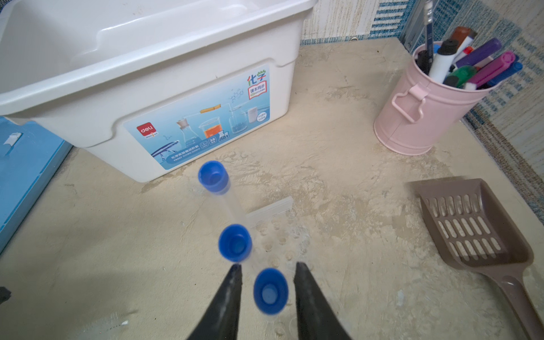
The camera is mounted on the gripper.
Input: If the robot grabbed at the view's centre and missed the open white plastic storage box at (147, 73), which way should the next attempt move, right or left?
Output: Left
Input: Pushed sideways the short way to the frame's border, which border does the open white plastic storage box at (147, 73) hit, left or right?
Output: Left
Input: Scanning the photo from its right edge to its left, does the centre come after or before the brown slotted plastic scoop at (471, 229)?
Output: After
